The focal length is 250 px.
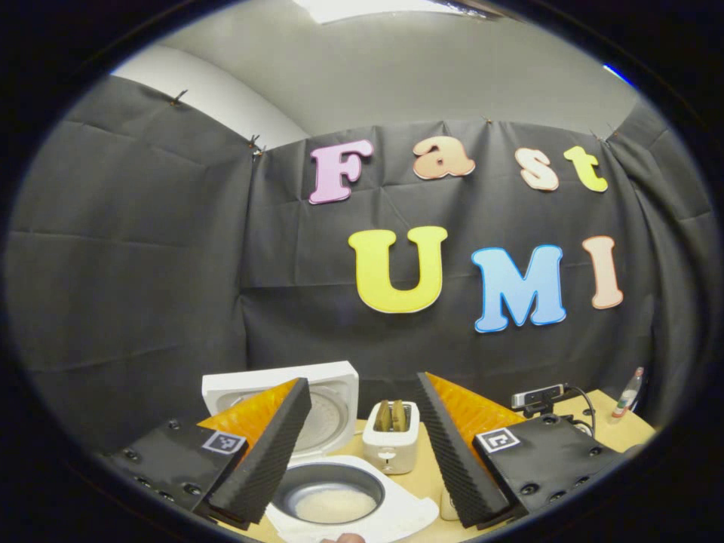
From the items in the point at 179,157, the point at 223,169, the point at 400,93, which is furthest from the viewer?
the point at 400,93

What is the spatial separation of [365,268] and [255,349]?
2.076ft

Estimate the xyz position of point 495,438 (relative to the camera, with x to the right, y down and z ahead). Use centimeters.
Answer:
(5.3, 7.5, 6.2)

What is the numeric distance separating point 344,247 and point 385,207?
9.75 inches

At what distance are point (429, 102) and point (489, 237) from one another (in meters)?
2.04

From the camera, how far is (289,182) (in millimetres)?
1062

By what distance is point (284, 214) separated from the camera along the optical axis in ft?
3.39

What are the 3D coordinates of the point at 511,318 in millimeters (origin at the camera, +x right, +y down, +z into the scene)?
(520, 184, 706)

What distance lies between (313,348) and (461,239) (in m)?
0.72

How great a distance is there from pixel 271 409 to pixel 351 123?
2.92 metres

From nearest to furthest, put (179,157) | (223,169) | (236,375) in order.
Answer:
1. (236,375)
2. (179,157)
3. (223,169)

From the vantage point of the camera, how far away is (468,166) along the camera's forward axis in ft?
2.72

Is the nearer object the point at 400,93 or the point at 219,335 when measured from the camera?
the point at 219,335

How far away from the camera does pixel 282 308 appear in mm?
944

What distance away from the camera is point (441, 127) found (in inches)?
35.05

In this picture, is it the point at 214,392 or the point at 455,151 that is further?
the point at 455,151

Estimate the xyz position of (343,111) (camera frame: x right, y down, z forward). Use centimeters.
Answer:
(-19.2, -193.7, 204.0)

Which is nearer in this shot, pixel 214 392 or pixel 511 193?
pixel 214 392

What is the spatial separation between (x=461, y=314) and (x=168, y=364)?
3.490 ft

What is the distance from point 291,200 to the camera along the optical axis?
1039 millimetres

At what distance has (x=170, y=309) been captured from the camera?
0.65 m

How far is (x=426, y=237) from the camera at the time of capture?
84.7 centimetres

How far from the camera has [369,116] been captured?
6.904 feet
